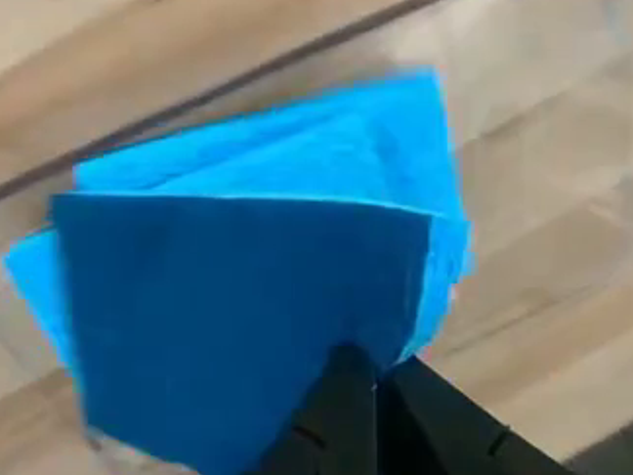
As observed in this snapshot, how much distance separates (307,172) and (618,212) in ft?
0.463

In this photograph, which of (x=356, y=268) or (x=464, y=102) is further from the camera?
(x=464, y=102)

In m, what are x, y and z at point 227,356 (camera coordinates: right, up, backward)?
(-0.017, -0.023, -0.120)

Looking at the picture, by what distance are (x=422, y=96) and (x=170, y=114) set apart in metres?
0.079

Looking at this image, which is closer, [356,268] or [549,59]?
[356,268]

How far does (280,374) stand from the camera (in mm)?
112

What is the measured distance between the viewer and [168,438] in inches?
5.26

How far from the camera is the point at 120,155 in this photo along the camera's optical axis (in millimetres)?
189

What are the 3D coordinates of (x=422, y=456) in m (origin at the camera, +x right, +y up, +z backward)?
(0.013, -0.026, -0.074)

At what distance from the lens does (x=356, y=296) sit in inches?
4.07

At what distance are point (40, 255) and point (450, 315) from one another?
6.09 inches

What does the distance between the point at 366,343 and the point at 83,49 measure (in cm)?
12.6

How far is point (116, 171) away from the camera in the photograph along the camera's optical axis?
0.190m

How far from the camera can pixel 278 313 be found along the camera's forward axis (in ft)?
0.368

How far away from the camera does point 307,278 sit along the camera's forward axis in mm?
108

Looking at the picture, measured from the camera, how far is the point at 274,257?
0.112 m

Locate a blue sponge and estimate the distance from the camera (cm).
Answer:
(254,300), 11.5 cm
